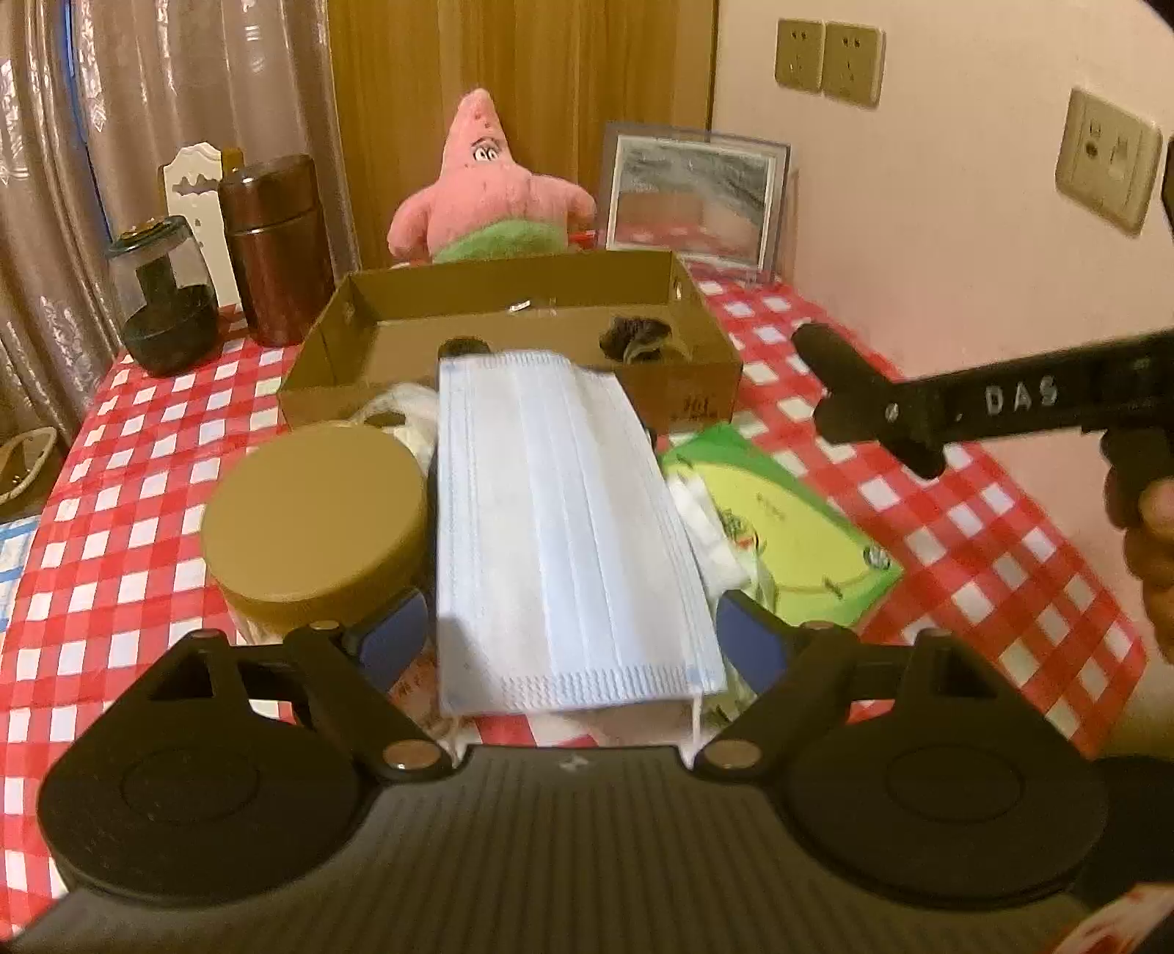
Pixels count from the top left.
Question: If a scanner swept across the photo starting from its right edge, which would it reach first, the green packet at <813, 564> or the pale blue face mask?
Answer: the green packet

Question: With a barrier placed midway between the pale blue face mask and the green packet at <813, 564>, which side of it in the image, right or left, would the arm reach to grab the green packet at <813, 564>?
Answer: right

